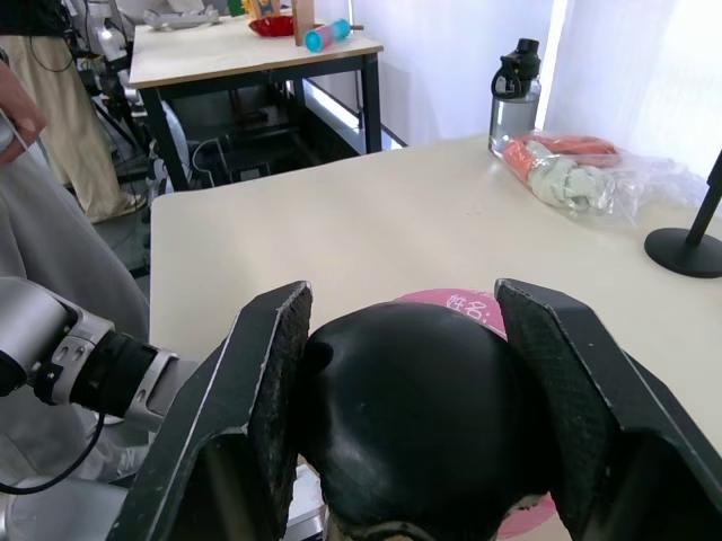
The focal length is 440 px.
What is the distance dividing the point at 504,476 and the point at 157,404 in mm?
326

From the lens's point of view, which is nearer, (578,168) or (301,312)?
(301,312)

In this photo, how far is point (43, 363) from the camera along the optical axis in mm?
314

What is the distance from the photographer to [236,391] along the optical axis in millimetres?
61

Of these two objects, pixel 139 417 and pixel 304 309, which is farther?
pixel 139 417

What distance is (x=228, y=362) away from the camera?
6.5 centimetres

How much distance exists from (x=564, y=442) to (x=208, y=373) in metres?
0.055

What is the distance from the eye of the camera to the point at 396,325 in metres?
0.080

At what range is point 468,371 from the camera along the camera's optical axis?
71 millimetres

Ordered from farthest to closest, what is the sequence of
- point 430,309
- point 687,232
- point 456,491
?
point 687,232 → point 430,309 → point 456,491

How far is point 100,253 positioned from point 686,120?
1.104 m

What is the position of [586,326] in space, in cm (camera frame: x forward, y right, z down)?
(6.9, 3.5, 1.0)

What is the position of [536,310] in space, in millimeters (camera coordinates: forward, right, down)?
(76, 30, 8)

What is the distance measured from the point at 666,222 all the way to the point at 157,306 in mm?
716

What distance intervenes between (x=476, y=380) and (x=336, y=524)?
0.031 m

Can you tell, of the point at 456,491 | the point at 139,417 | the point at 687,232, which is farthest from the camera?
the point at 687,232

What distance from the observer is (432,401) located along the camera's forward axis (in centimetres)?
6.7

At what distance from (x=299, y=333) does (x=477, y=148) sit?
86.5cm

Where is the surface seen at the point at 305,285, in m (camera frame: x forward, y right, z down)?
(0.090, -0.012, 0.004)

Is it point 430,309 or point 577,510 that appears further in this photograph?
point 430,309

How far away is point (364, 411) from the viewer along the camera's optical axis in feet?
0.220

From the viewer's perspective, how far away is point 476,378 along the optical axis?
2.78 inches

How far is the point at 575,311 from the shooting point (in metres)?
0.072
